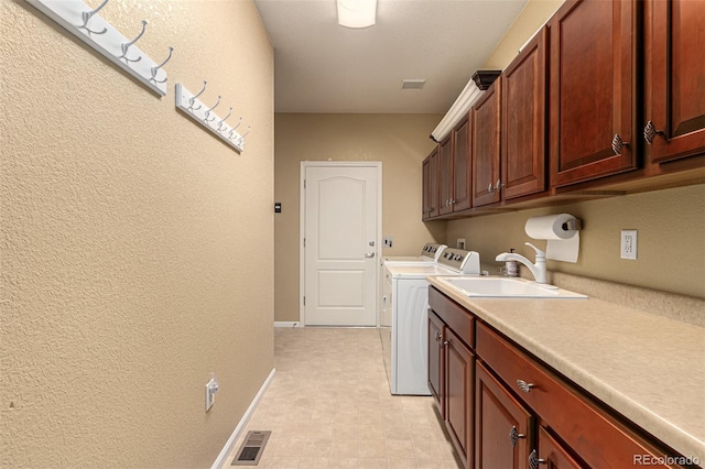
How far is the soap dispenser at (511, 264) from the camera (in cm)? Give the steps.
Edges: (512, 248), (512, 277)
Physical span ≈ 19.3 cm
Span in pixels = 277 - 248 = 29 px
Focal length ≈ 350 px
Distance from the camera = focal length · physical span / span in pixels = 350 · 19.3 / 29 = 232.9 cm
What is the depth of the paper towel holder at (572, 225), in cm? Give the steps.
Edges: (561, 225), (581, 225)
Physical span ≈ 9.9 cm
Span in pixels = 581 - 561 = 20 px
Distance from the camera = focal length · physical span / span in pixels = 350 · 9.9 / 20 = 173.2 cm
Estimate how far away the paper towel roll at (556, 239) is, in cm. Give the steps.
Edges: (524, 229), (581, 229)
Physical span ≈ 28.8 cm
Span in pixels = 581 - 524 = 57 px
Distance from the camera = focal length · physical span / span in pixels = 350 · 28.8 / 57 = 176.8 cm
